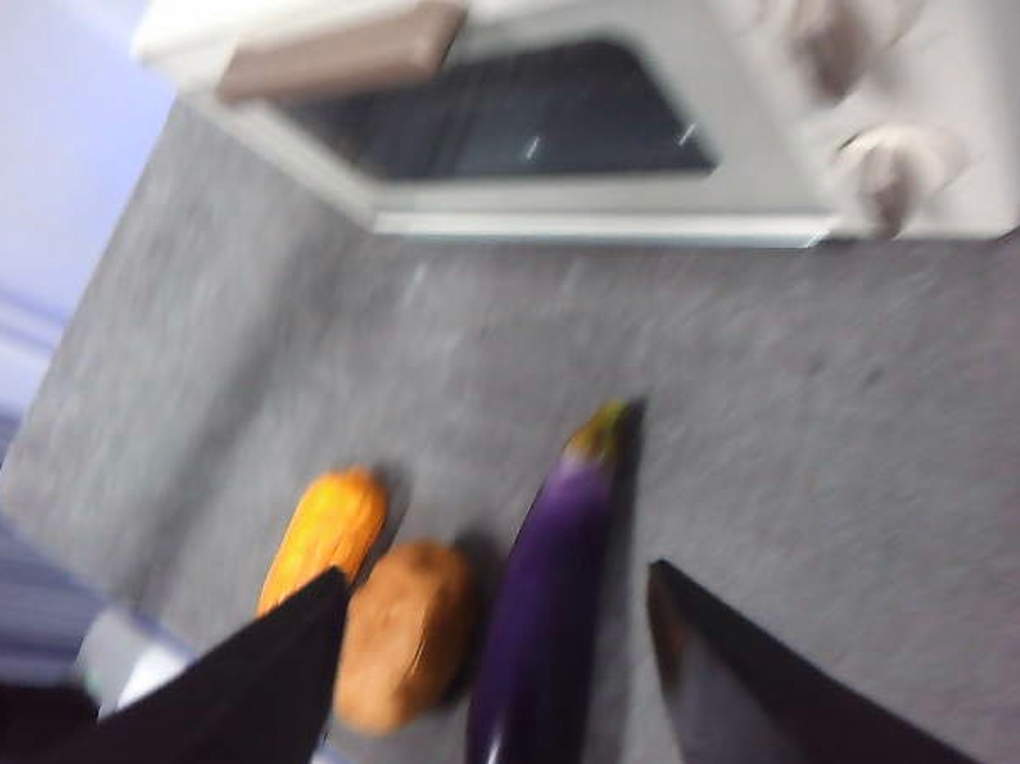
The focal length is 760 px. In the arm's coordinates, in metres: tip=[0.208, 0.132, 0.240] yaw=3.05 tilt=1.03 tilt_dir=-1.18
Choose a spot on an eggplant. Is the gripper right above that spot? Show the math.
Eggplant: pixel (533, 679)
Where the gripper would land: (862, 720)
Error right in the image ≈ -0.114 m
Error up in the image ≈ 0.018 m
Image right, in the arm's axes = (cos(yaw), sin(yaw)) = (cos(3.05), sin(3.05)) = (-0.996, 0.091)
Image up, in the arm's axes = (-sin(yaw), cos(yaw)) = (-0.091, -0.996)
Move = error right * image right + error up * image up = -0.114 * (-0.996, 0.091) + 0.018 * (-0.091, -0.996) = (0.112, -0.028) m
Target = tip + move = (0.208, 0.132) + (0.112, -0.028) = (0.320, 0.104) m
Distance to move = sqrt(0.112^2 + (-0.028)^2) = 0.115 m
Lined up (within 0.02 m)? 0.115 >= 0.02, so no
